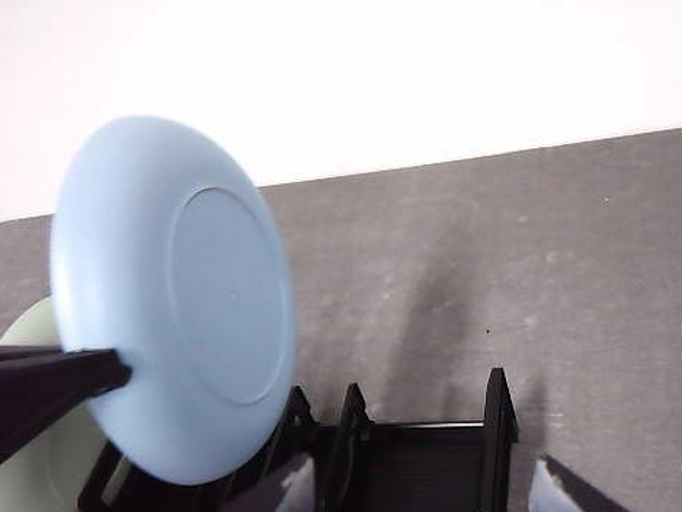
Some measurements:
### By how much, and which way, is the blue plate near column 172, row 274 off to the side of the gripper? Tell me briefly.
Something like 4.4 inches to the left.

